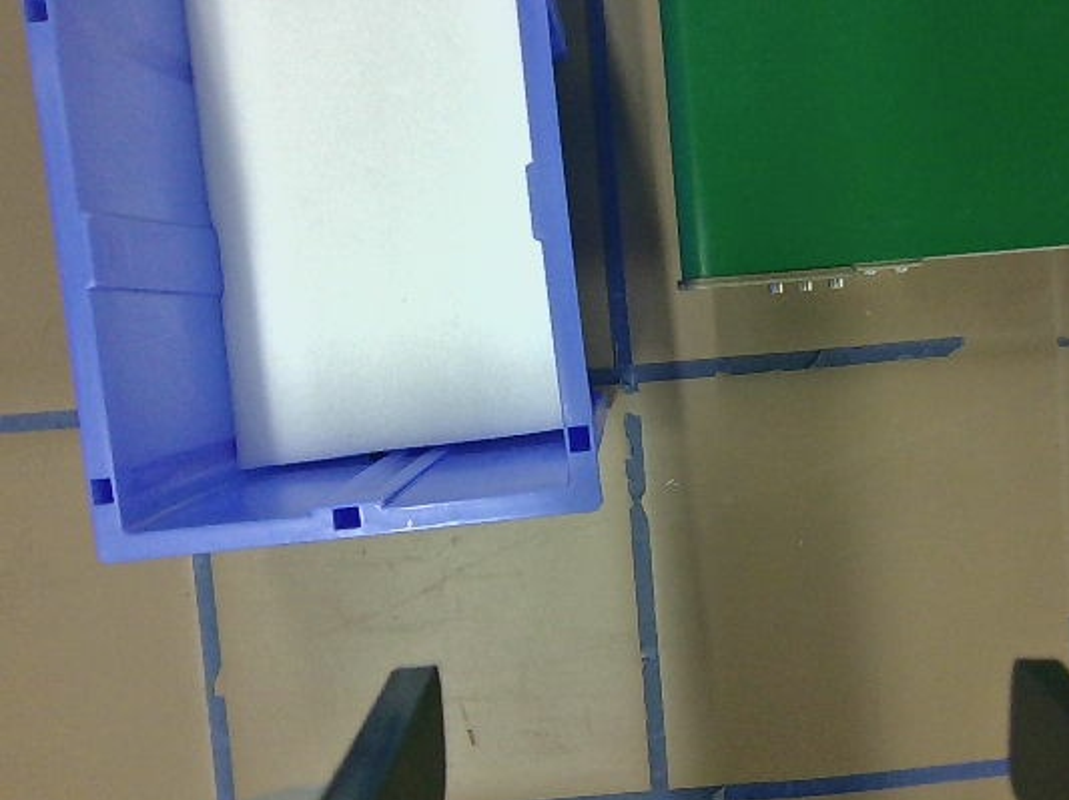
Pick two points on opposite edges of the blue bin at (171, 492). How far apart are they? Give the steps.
Real span ≈ 20.0 cm
Edges: (54, 223), (560, 167)
Span in the image = √((560 - 54)² + (223 - 167)²) = 509 px
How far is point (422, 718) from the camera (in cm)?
12.9
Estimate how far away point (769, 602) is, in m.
0.511
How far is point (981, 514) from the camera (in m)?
0.509
